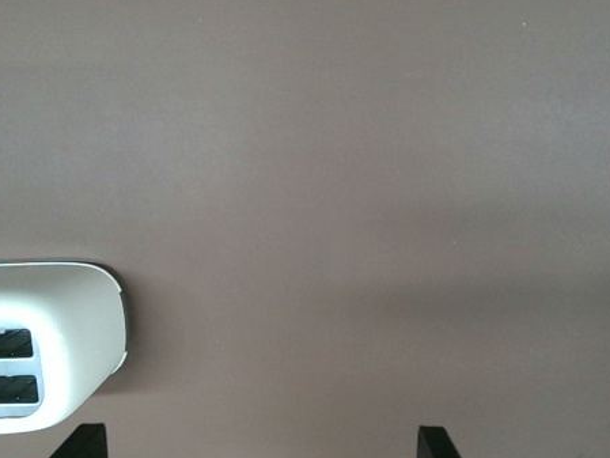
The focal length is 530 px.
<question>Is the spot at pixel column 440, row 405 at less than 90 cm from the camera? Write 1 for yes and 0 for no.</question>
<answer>1</answer>
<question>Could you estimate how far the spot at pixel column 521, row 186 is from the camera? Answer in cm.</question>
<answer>Depth: 58.5 cm.</answer>
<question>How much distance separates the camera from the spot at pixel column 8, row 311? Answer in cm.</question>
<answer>It's roughly 42.2 cm from the lens.</answer>
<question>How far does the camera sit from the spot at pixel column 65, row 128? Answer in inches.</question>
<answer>It's 22.1 in away.</answer>
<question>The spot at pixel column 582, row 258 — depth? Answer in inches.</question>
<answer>Roughly 23.4 in from the viewpoint.</answer>
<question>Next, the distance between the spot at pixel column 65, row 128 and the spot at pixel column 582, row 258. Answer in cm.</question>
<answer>Straight line: 58.5 cm.</answer>
